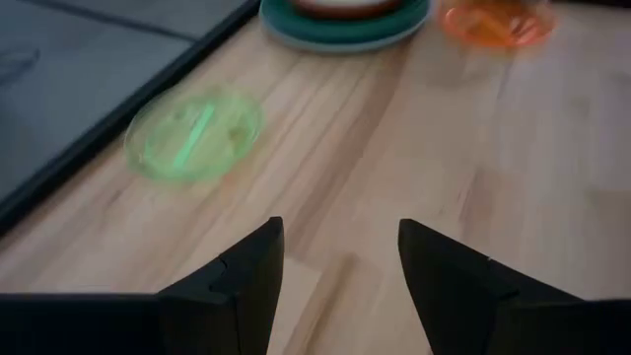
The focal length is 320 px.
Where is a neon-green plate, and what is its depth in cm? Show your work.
Location: (192, 133)
Endpoints: (127, 158), (262, 121)
Apparent size = √((262 - 127)² + (158 - 121)²) = 140 px
Real size ≈ 15.1 cm
Depth = focal length · real size / apparent size = 320 · 15.1 / 140 = 34.5 cm
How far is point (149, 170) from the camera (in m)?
0.332
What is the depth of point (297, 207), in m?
0.296
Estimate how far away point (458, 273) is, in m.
0.070
